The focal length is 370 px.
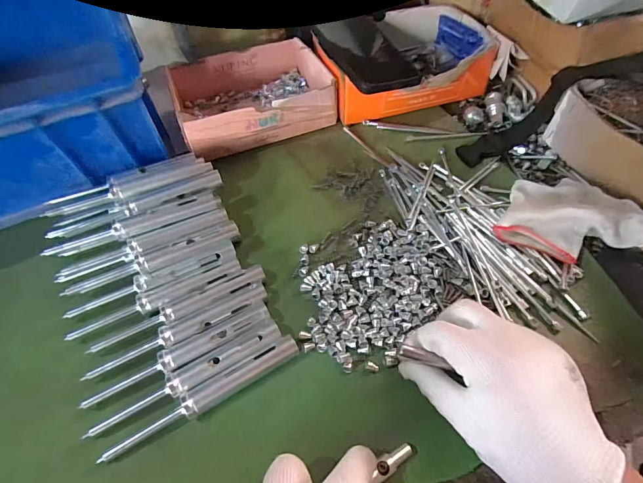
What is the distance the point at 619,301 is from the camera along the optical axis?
0.298 metres

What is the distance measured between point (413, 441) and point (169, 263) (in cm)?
23.4

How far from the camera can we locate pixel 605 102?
358 mm

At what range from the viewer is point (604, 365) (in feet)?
0.897

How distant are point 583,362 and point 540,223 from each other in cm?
11.3

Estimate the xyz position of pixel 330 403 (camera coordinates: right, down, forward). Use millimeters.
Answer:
(6, 116, 264)

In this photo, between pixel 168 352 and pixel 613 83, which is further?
pixel 613 83

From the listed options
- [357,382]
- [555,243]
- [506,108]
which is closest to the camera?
[357,382]

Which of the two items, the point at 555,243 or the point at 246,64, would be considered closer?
the point at 555,243

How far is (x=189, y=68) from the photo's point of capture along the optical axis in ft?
1.477

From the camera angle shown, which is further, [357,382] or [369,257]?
[369,257]

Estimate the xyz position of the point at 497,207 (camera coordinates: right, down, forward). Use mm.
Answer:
(166, -32, 349)

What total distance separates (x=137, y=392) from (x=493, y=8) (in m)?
0.564

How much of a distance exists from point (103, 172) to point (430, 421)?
376 mm

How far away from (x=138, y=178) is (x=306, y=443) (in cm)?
28.1

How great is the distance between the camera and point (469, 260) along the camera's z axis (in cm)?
32.1

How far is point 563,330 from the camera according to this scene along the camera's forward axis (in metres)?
0.287

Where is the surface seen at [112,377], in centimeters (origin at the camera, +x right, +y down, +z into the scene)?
(-16.5, 10.8, 29.3)

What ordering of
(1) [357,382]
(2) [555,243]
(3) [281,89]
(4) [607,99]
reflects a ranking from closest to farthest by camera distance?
(1) [357,382]
(2) [555,243]
(4) [607,99]
(3) [281,89]

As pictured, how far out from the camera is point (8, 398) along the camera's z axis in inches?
11.28

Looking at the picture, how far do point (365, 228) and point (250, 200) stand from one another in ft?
0.401

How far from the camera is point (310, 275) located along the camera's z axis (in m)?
0.326

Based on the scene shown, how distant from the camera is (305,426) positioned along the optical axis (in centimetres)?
25.6
